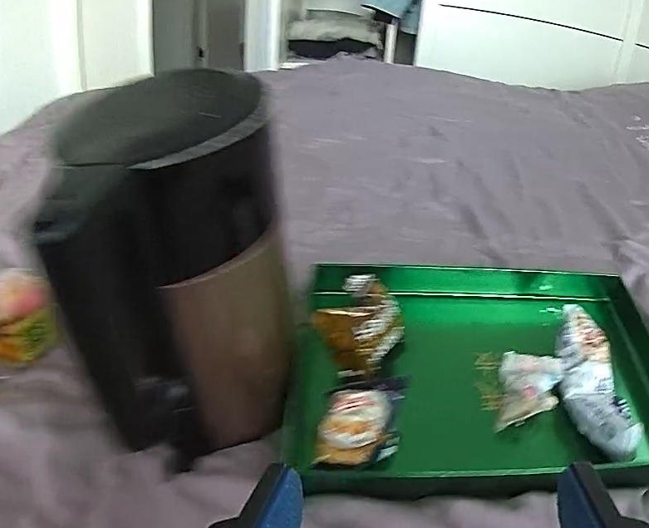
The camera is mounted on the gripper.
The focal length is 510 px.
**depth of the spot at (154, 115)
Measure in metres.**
~0.258 metres

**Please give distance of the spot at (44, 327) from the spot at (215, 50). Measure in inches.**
~136.7 inches

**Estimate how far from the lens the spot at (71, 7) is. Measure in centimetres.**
~195.7 centimetres

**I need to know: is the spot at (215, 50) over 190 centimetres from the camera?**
Yes

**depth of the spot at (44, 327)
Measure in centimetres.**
~40.1 centimetres

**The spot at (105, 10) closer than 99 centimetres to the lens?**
No

